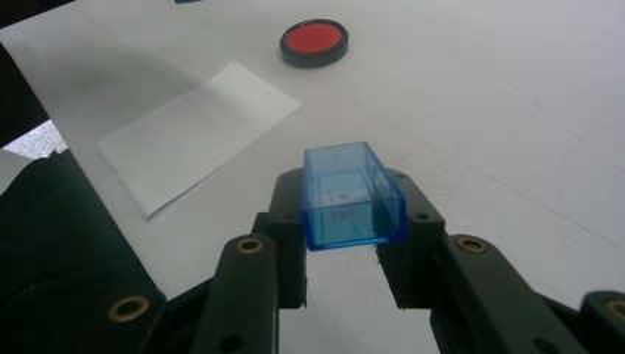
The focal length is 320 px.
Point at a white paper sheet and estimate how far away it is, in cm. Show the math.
Pixel: (199, 134)
Opposite edges: (121, 180), (264, 82)
Apparent size = √((264 - 121)² + (180 - 82)²) = 173 px
True size ≈ 15.0 cm
Depth = focal length · true size / apparent size = 320 · 15.0 / 173 = 27.7 cm
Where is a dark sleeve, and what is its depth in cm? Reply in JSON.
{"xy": [52, 244], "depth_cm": 23.1}
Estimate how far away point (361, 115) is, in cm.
26.3
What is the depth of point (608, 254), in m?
0.177
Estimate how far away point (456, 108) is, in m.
0.255
